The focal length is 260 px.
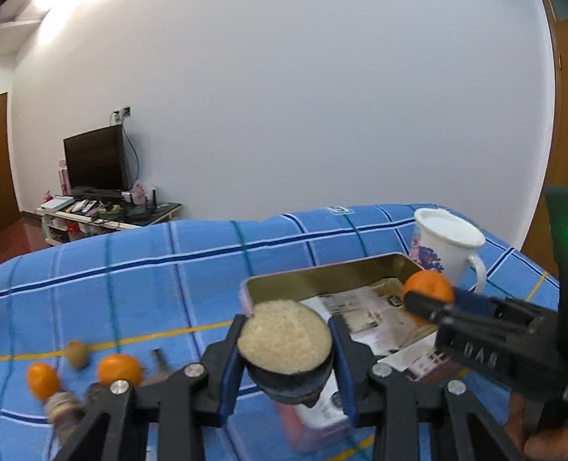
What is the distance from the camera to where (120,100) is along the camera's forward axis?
51.28 inches

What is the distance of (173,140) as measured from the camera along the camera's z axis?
1332 millimetres

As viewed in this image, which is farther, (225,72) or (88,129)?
(88,129)

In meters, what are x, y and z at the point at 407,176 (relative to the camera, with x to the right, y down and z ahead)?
(0.590, -0.270, 1.109)

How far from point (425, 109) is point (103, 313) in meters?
1.295

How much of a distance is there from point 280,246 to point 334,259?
6.9cm

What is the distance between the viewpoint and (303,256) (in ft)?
0.980

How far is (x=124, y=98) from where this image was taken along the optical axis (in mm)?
1292

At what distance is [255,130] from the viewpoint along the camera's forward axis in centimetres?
121.6

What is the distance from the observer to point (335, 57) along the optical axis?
975 mm

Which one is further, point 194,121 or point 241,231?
point 194,121

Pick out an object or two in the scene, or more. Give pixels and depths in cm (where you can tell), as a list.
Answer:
- blue checked cloth [128, 281]: 22.8 cm
- small brown fruit [77, 353]: 15.3 cm
- dark halved fruit [285, 346]: 8.6 cm
- open metal tin [328, 271]: 26.3 cm
- TV stand [127, 225]

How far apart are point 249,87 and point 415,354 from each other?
4.221 feet

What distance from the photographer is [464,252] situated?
0.234 metres

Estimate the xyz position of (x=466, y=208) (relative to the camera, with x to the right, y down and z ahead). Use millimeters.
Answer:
(927, -141, 1064)

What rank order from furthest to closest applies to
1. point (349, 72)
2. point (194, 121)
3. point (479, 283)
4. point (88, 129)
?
point (88, 129) → point (194, 121) → point (349, 72) → point (479, 283)

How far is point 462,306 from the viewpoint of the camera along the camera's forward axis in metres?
0.175

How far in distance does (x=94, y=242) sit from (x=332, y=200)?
3.704 ft
